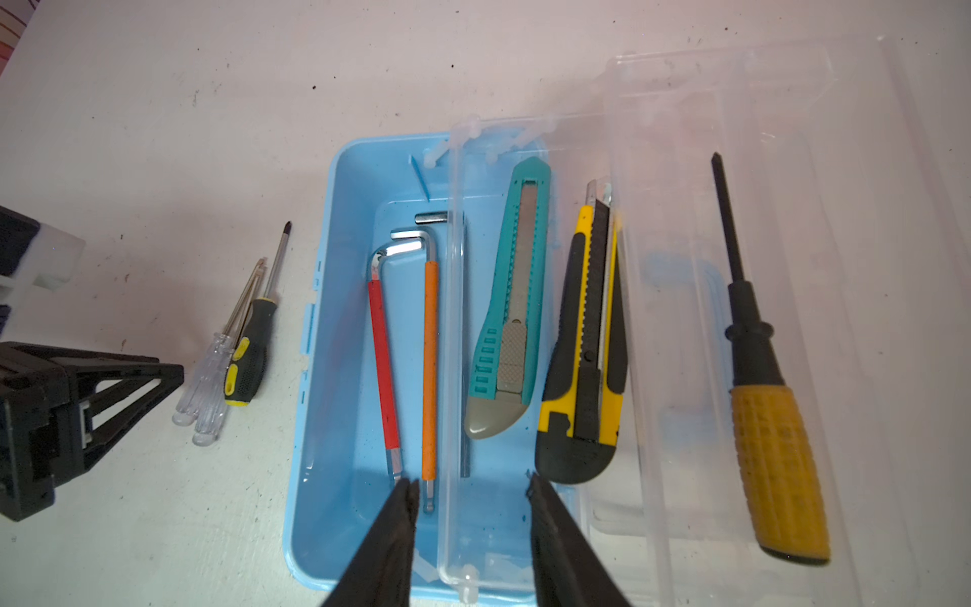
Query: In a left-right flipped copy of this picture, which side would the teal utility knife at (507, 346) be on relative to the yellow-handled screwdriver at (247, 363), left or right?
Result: Left
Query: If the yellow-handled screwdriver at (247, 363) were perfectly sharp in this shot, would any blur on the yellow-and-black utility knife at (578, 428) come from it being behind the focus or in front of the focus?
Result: In front of the focus
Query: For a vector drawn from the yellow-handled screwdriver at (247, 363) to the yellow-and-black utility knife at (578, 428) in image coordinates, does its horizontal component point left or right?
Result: Right
